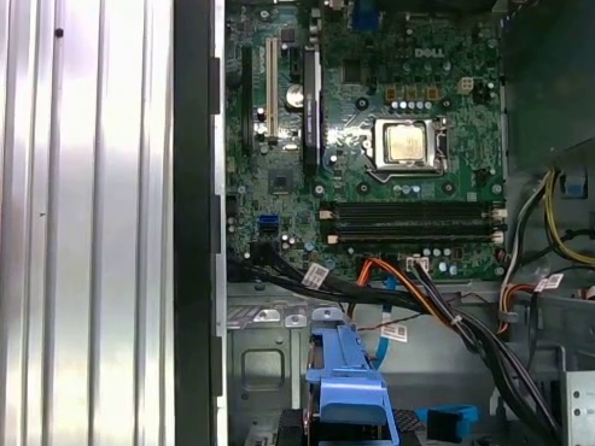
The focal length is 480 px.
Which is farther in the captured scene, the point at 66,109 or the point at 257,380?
the point at 66,109

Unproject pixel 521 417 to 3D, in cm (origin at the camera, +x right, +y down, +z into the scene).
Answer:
(14.9, 12.9, 30.3)

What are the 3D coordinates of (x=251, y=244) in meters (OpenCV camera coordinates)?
(-0.039, 0.019, 0.413)

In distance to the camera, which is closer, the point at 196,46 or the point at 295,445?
the point at 295,445

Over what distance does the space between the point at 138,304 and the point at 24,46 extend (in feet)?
0.852

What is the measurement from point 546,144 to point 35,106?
444 mm

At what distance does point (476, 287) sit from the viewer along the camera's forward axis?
426 millimetres

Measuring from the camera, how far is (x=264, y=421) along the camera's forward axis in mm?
416

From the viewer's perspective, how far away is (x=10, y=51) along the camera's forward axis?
0.453m

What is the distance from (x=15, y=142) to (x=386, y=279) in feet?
1.165

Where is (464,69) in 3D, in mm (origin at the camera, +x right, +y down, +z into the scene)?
(153, -140, 438)

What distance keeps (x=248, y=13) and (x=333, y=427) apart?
40.3 centimetres

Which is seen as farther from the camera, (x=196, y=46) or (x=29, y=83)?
(x=29, y=83)

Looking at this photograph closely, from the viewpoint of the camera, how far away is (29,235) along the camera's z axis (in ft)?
1.431

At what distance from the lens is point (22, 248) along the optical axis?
435 millimetres

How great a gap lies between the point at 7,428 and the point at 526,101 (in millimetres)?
534

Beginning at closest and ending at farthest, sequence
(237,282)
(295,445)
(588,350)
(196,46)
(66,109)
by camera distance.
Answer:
(295,445)
(196,46)
(588,350)
(237,282)
(66,109)

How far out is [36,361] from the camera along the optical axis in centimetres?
42.4

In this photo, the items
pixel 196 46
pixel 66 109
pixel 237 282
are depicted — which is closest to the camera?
pixel 196 46

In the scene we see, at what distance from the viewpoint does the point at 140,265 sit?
0.434m

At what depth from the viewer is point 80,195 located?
440 mm

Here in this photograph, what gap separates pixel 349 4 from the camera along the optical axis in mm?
428

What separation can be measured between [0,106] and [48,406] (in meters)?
0.275
